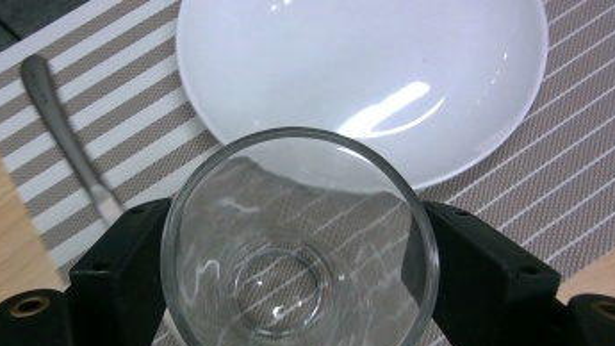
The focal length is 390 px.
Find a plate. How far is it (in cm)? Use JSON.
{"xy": [409, 75], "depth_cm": 21.9}
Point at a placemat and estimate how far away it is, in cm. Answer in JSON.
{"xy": [548, 189], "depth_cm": 19.9}
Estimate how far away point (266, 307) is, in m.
0.179
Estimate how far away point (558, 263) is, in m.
0.190
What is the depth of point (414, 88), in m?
0.216
